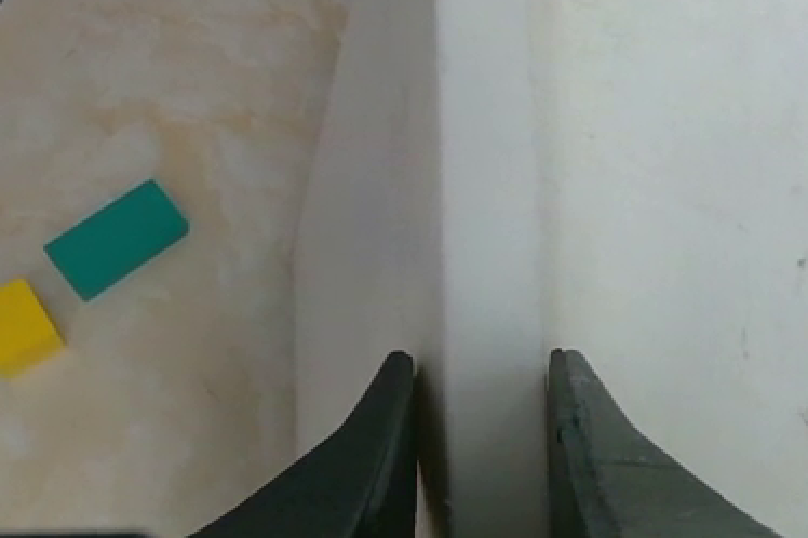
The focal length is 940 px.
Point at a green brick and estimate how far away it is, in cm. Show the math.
Position in the image: (135, 230)
Opposite edges: (63, 275), (173, 203)
Apparent span = √((173 − 63)² + (275 − 203)²) = 131 px
True span ≈ 5.0 cm
Depth = focal length × true span ÷ apparent span = 940 × 5.0 ÷ 131 = 35.9 cm
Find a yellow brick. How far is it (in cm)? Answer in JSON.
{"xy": [7, 318], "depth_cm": 33.9}
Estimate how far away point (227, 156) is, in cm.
40.5
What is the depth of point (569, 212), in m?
0.17
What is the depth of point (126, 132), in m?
0.40
